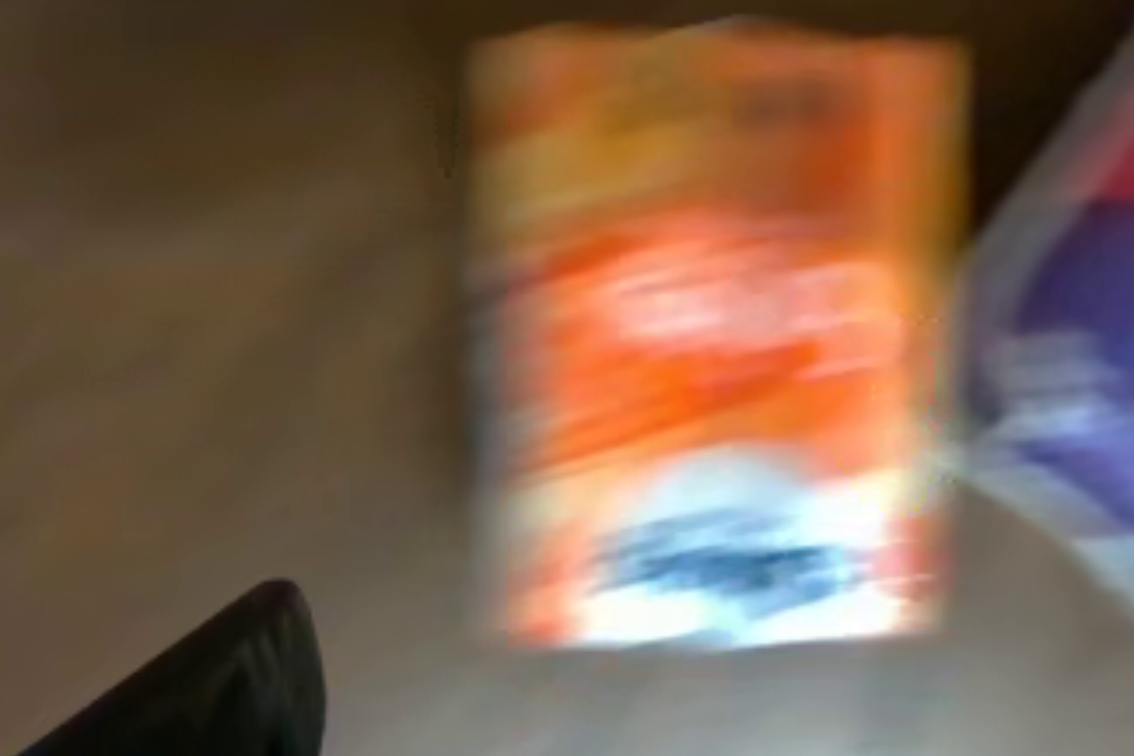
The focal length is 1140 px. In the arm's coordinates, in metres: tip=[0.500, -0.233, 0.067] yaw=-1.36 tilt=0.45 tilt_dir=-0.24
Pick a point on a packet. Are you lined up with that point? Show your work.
Packet: at (719, 162)
Where the gripper would land: (620, 474)
Offset right in the image ≈ 0.008 m
Offset up in the image ≈ 0.044 m
Image right, in the arm's axes = (cos(yaw), sin(yaw)) = (cos(-1.36), sin(-1.36)) = (0.209, -0.978)
Image up, in the arm's axes = (-sin(yaw), cos(yaw)) = (0.978, 0.209)
Move = offset right × image right + offset up × image up = 0.008 × (0.209, -0.978) + 0.044 × (0.978, 0.209) = (0.045, 0.001) m
Target = tip + move = (0.500, -0.233) + (0.045, 0.001) = (0.545, -0.232) m
Length of the move = √(0.045² + 0.001²) = 0.045 m
Lined up (within 0.02 m)? 0.045 ≥ 0.02, so no
